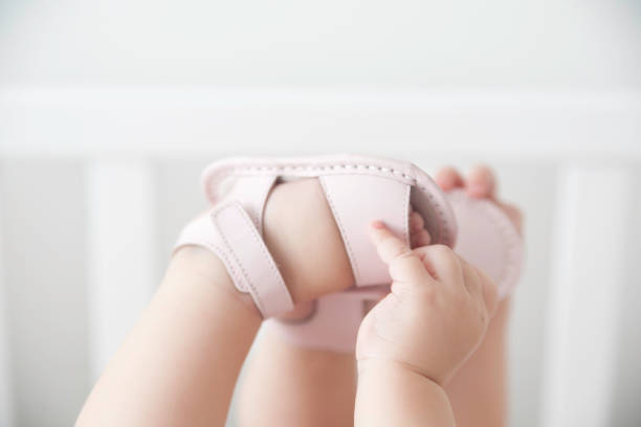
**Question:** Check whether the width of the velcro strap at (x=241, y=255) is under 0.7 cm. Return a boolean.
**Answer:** false

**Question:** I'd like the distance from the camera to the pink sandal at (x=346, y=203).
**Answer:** 34.5 cm

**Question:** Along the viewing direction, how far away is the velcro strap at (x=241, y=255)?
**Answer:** 34.8 cm

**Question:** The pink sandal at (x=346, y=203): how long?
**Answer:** 10.5 cm

